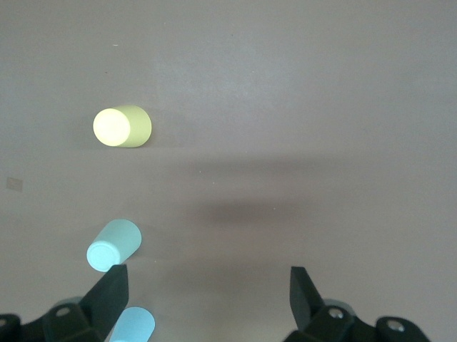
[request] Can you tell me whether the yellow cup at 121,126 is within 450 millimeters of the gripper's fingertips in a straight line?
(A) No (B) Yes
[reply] B
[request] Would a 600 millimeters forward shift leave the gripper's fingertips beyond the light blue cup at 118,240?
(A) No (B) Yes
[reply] B
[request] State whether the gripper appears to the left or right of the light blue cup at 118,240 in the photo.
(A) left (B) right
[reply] B
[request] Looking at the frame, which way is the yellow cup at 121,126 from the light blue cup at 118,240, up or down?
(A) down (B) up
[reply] B
